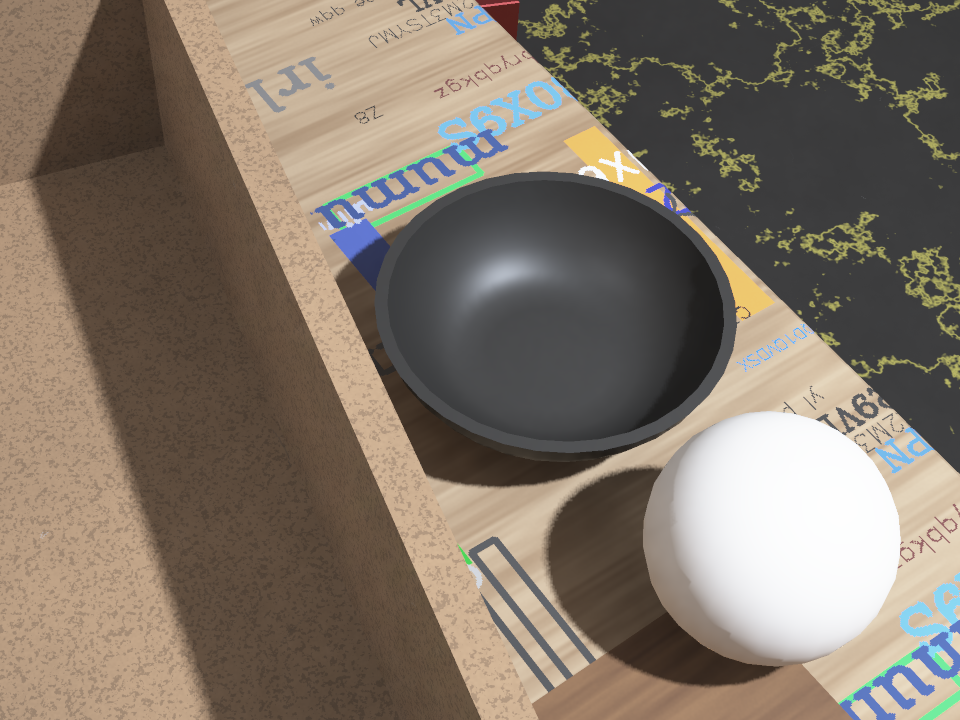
### does the bowl @ (555, 315) sit further than 690 millimetres away from the lens
no

### Which has the lower depth value, the ball @ (771, 538) or the spot at (463, 602)?
The spot at (463, 602) is the nearer one.

### Judging from the image, how far is the ball @ (771, 538) from the spot at (463, 602) (millimeters)? No need to be exact.
I get 72 millimetres.

### Distance from camera: which is greater, the spot at (929, 333) or the spot at (354, 715)?
My answer is the spot at (929, 333).

